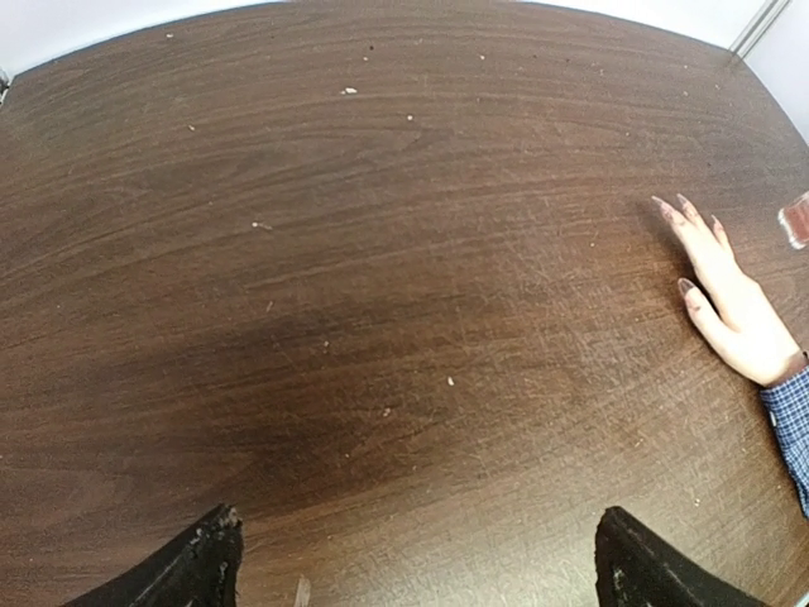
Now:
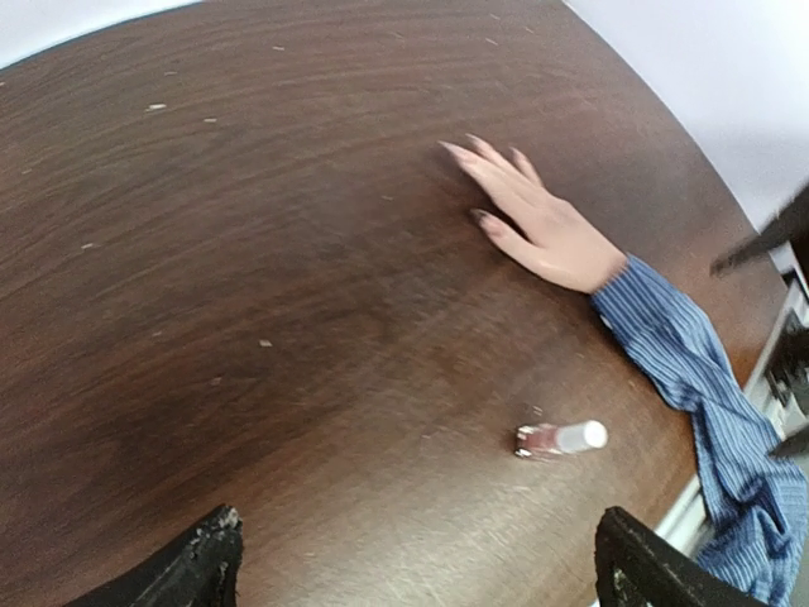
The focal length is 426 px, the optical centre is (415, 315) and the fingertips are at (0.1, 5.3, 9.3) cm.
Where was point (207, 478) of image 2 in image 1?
[353, 517]
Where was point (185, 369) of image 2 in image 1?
[352, 391]
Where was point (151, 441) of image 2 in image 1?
[295, 463]
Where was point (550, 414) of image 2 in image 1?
[706, 506]
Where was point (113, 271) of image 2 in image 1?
[283, 260]
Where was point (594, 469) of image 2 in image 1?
[729, 570]
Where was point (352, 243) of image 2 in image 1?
[554, 287]
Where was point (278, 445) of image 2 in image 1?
[441, 497]
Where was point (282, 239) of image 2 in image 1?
[482, 267]
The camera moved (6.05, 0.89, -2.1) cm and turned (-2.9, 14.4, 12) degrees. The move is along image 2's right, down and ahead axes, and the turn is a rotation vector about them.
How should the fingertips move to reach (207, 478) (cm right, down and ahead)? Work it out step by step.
Same point in image 1: (353, 517)
Lens distortion: too large to triangulate
Estimated depth: about 21.6 cm
Right of the camera: about -12.1 cm
Down from the camera: about 9.5 cm
Offset = (right, down, depth) - fingertips = (-12.1, 9.5, 21.6) - (0.1, 5.3, 9.3) = (-12.2, 4.2, 12.3) cm
Between the fingers? no
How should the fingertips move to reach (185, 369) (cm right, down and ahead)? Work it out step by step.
Same point in image 1: (352, 391)
Lens distortion: too large to triangulate
Estimated depth: about 23.4 cm
Right of the camera: about -14.1 cm
Down from the camera: about 3.3 cm
Offset = (right, down, depth) - fingertips = (-14.1, 3.3, 23.4) - (0.1, 5.3, 9.3) = (-14.2, -2.0, 14.1) cm
Between the fingers? no
